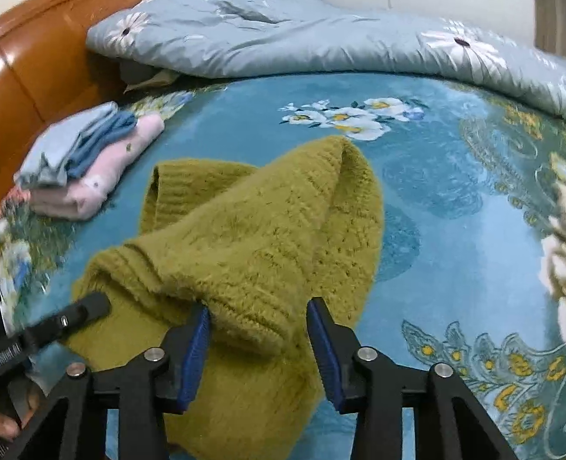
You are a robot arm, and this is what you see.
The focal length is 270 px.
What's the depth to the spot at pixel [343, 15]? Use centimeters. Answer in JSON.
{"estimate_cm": 62.1}
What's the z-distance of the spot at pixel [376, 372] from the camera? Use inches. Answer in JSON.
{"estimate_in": 2.6}
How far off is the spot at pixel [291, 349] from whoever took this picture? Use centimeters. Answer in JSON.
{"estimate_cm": 13.7}
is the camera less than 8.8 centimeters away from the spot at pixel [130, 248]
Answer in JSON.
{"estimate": false}
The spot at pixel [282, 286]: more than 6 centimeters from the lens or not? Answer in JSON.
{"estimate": true}
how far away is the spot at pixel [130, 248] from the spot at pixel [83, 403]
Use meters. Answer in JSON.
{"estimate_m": 0.136}
